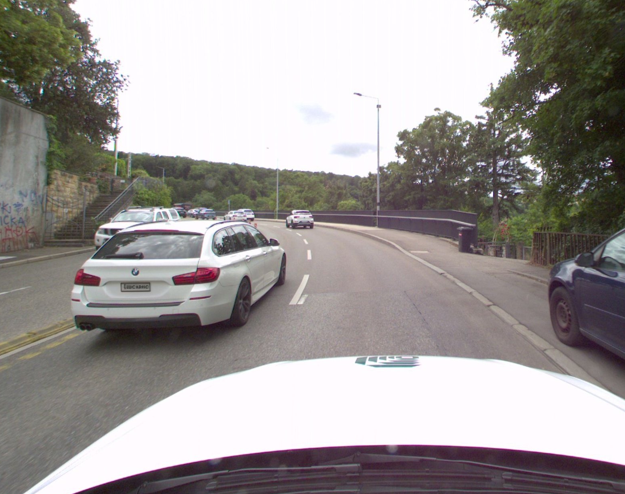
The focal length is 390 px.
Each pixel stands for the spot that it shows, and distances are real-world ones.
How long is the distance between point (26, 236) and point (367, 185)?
84.9 feet

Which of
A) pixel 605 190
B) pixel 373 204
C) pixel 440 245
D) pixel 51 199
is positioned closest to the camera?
pixel 605 190

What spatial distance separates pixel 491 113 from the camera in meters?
8.97

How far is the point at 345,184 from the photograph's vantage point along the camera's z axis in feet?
161

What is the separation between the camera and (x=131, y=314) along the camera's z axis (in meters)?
4.20

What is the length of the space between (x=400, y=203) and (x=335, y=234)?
38.4ft

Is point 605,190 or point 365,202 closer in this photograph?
point 605,190

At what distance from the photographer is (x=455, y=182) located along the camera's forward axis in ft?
85.0

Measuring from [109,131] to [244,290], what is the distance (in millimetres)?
29220

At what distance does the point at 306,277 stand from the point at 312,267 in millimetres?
1637

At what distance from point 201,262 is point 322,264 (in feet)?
23.3

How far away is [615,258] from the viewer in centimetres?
305

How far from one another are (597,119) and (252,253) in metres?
6.13

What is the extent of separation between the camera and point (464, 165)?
26562 mm

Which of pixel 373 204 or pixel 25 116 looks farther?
pixel 373 204

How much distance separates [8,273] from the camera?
12.4 metres

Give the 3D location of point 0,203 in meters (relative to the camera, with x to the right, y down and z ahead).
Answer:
(-10.58, -1.59, 15.69)

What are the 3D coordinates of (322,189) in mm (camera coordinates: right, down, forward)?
(1996, -8823, 60958)

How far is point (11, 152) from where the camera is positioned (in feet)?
52.3

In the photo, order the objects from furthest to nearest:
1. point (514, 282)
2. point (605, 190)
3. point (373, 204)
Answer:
point (373, 204)
point (514, 282)
point (605, 190)

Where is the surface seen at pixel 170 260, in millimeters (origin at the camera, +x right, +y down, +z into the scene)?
(-1386, 111, 4318)

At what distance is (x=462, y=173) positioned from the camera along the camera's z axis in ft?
86.8

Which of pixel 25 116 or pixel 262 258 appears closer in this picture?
pixel 262 258
